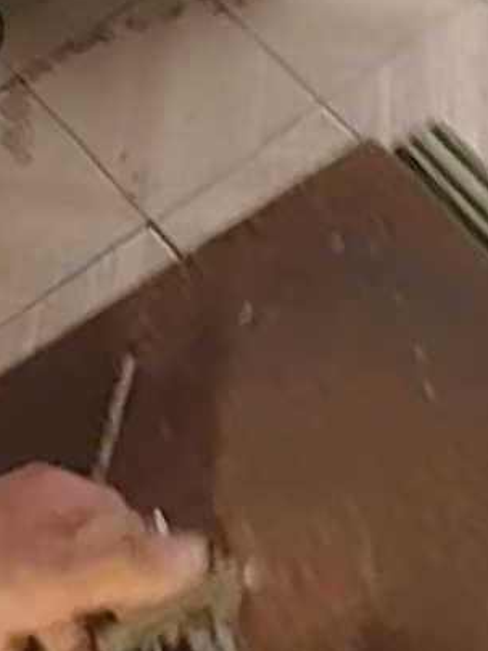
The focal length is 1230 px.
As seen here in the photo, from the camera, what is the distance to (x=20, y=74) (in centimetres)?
160.7

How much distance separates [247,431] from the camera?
62.3 cm

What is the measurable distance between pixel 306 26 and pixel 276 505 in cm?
120.3

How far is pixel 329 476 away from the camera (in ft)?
2.007

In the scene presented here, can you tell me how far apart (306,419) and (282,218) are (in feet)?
0.356

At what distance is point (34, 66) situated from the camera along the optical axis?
162.2cm

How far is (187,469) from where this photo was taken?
61.9 centimetres

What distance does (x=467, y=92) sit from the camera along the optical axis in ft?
5.463

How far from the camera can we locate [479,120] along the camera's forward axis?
166.1 centimetres

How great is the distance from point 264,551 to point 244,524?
0.016 meters

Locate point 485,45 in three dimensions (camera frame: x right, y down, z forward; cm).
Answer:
(33.3, -38.7, 170.9)

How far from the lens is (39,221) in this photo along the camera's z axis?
1549 mm

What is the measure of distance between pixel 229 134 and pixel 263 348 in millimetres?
1029

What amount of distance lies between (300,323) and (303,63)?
1.114 metres

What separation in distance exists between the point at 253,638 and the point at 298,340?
14.6cm

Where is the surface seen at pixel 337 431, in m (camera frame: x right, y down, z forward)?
(0.045, 0.051, 0.618)

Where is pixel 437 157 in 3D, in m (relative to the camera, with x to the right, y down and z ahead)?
(0.108, -0.095, 0.696)

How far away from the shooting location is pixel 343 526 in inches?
23.72
